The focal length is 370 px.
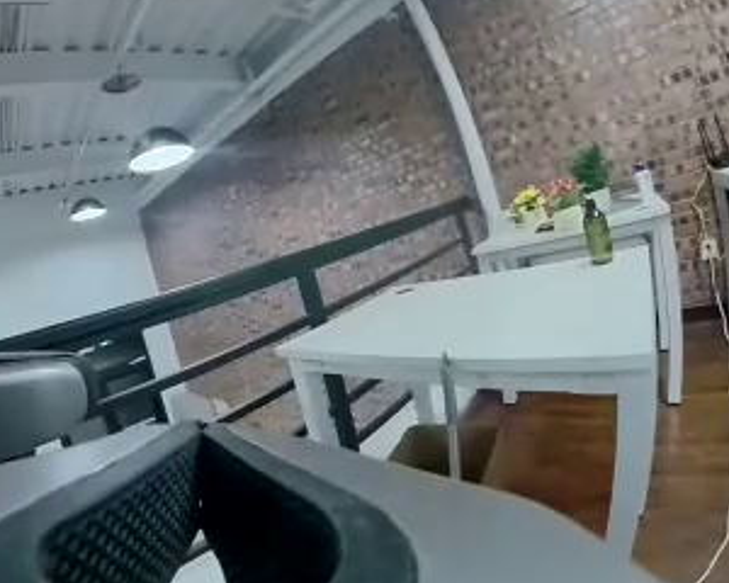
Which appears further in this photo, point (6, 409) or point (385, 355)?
point (385, 355)

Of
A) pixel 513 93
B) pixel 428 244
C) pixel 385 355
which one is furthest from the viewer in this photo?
pixel 428 244

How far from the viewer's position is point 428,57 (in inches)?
88.08

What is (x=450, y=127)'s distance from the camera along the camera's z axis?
232.6cm

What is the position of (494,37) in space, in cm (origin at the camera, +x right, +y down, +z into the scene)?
(86.2, -140.3, 198.7)

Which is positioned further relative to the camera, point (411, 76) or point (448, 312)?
point (411, 76)

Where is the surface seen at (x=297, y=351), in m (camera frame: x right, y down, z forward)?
(-0.156, 0.147, 0.903)

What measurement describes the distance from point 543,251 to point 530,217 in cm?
28.1

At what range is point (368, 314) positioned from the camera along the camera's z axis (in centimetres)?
107.4

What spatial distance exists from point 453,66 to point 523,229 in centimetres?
115.0

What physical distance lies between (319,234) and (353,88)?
1.197 m

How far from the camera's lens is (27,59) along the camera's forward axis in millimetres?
1568

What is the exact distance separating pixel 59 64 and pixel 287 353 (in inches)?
110.48

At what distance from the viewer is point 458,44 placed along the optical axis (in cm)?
210.7

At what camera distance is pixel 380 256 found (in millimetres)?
2848

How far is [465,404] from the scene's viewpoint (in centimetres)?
164.1

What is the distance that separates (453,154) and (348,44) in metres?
1.139

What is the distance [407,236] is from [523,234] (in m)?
1.098

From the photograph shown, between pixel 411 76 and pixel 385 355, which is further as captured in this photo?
pixel 411 76

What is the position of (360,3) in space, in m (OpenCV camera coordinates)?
(0.133, -1.966, 2.235)

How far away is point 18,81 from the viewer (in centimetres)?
153.8

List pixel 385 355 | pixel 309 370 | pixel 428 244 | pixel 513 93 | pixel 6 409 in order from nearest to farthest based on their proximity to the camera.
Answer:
pixel 6 409, pixel 385 355, pixel 309 370, pixel 513 93, pixel 428 244

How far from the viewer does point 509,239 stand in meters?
1.691
